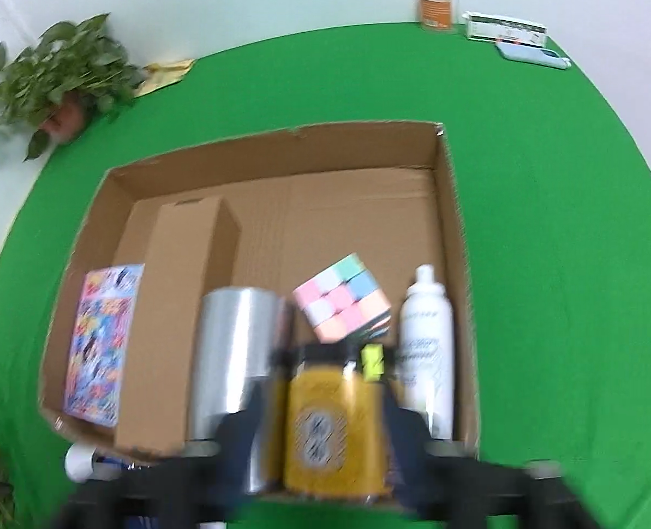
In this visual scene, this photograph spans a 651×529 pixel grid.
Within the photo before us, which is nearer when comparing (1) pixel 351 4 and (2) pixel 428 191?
(2) pixel 428 191

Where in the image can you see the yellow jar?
(333, 424)

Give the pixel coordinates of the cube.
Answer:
(341, 296)

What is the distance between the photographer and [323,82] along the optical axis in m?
0.61

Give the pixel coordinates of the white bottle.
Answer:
(428,342)

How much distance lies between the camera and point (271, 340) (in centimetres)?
27.8

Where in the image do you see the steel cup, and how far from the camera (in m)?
(233, 353), 0.264 m

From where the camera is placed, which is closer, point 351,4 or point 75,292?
point 75,292

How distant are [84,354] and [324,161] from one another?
1.337 ft

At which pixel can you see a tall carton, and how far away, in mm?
[180, 300], 312 mm

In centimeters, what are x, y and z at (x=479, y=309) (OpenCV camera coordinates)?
(17.1, 4.8, 34.4)

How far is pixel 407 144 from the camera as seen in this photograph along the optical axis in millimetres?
408

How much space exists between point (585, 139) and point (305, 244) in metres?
0.54

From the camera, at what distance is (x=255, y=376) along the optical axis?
25.8 centimetres

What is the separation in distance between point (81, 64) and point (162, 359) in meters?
0.91

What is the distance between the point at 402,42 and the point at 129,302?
76.0cm

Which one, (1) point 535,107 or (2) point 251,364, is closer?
(2) point 251,364

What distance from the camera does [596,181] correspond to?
0.40 metres

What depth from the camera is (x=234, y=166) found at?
0.45m

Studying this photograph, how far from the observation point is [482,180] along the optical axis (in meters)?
0.43

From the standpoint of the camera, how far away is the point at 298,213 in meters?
0.43

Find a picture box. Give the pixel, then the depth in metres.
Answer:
(102, 342), 0.346 metres

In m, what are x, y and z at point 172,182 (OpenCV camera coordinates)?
(-0.237, -0.130, 0.477)
